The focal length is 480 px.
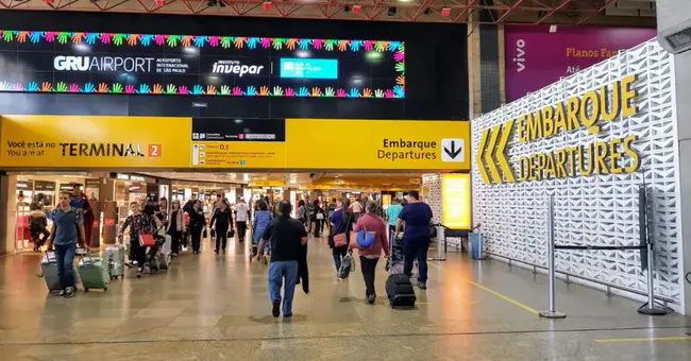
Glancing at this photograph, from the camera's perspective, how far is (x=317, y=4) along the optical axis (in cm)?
1373

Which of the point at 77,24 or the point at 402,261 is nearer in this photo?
the point at 402,261

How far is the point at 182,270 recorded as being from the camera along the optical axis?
9.77 m

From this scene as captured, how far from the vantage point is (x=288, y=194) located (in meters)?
29.5

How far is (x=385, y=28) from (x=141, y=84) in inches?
281

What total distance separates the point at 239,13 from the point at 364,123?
4722mm

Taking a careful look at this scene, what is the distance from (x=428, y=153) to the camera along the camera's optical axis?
13719 millimetres

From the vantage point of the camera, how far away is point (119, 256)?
27.9 ft

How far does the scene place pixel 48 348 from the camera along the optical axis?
4.63 metres

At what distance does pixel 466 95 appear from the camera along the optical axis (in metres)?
14.1

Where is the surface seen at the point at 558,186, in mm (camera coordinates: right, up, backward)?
(3832, -105, -8641)

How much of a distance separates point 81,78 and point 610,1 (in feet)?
47.4

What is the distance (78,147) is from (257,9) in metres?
6.29

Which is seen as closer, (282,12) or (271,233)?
(271,233)

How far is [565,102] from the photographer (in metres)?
8.48

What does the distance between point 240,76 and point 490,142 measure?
279 inches

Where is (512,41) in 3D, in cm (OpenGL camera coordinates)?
(489, 405, -1403)

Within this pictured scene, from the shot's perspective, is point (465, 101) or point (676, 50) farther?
point (465, 101)

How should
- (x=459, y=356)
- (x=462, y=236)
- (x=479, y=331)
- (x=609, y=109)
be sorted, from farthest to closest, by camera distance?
1. (x=462, y=236)
2. (x=609, y=109)
3. (x=479, y=331)
4. (x=459, y=356)

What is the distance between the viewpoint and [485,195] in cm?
1247

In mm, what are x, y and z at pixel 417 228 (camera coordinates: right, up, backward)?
(1104, -744, -7395)

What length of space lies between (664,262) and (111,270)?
853 centimetres

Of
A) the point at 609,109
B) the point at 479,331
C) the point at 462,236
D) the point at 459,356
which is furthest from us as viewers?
the point at 462,236
